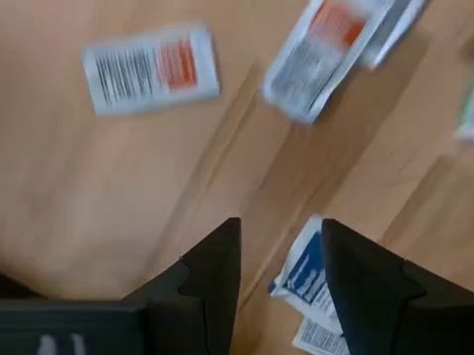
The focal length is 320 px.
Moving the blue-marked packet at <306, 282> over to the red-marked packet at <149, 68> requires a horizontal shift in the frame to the left.
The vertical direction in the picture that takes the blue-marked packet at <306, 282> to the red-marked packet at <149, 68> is up.
